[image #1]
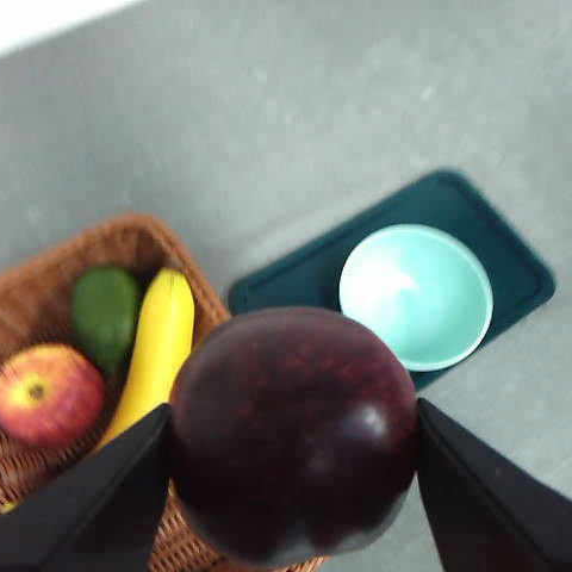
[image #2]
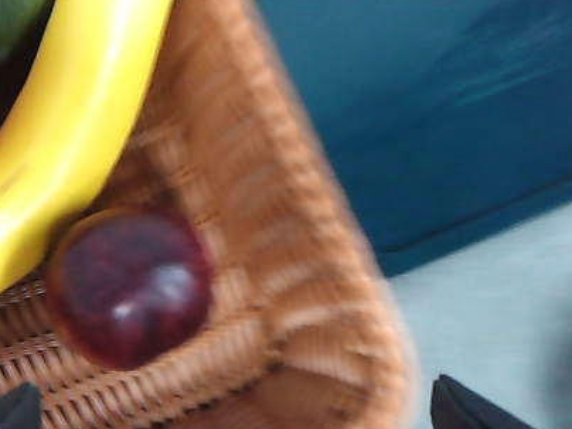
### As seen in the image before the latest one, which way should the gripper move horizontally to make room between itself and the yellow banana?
Right.

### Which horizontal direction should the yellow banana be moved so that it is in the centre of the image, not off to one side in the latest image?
Right.

